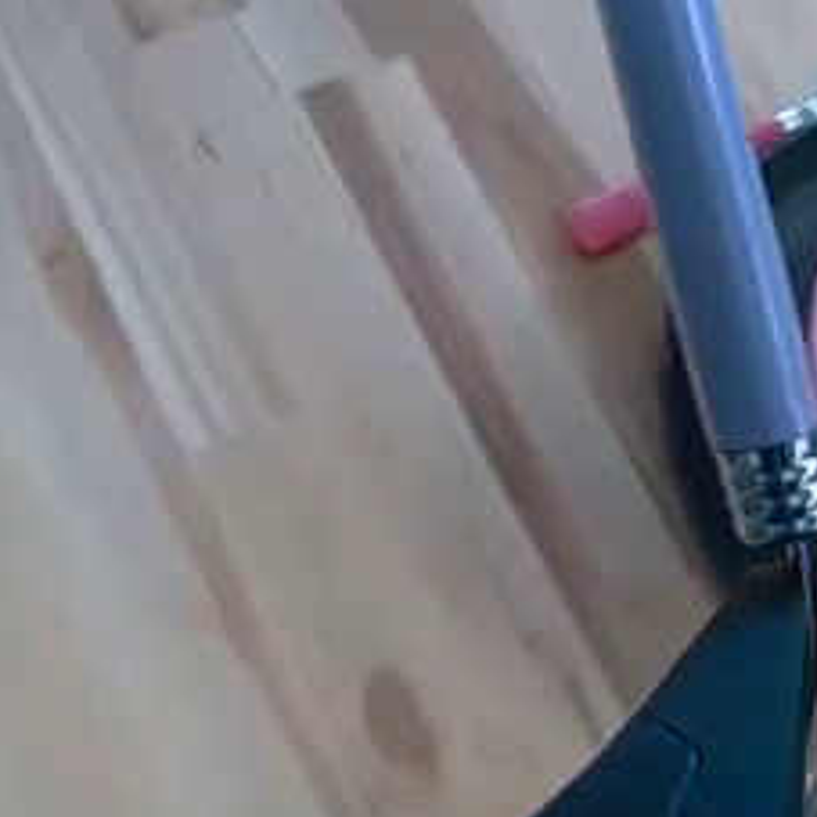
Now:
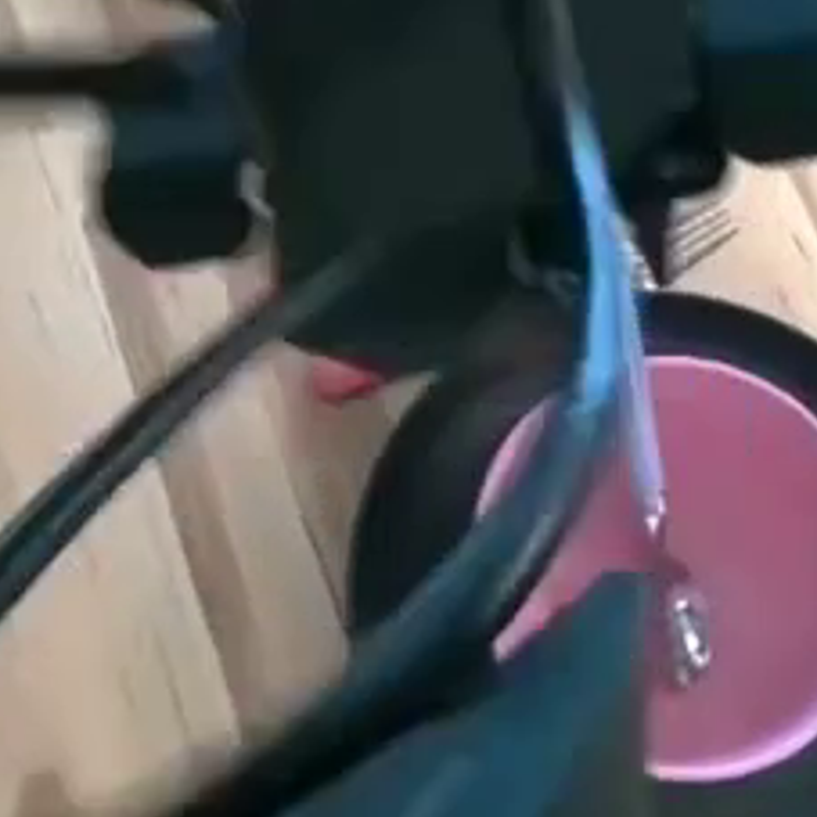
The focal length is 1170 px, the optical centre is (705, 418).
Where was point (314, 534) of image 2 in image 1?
[603, 402]
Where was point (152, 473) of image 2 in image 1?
[424, 355]
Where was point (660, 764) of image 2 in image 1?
out of view
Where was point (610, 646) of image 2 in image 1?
on the gripper
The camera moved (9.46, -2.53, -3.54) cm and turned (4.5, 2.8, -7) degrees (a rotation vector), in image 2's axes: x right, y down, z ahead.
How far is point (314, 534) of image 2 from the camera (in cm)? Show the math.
In image 1: (603, 402)
Lens distortion: small
Without the rotation = (603, 402) rotated by (-4.5, -2.8, 7) degrees = (542, 478)
Disparity in x = 542 - 314 = 228 px
Pixels from centre = 542 - 705 = -163 px
Depth = (focal length * move right - pixels from centre * move ahead) / disparity = (1170 * 9.46 - (-163) * (-3.54)) / 228 = (11068.2 - 577.02) / 228 = 10491.18 / 228 = 46.0 cm
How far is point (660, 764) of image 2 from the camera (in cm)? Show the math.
In image 1: out of view, so can't triangulate
Estimated depth ≈ 42.3 cm
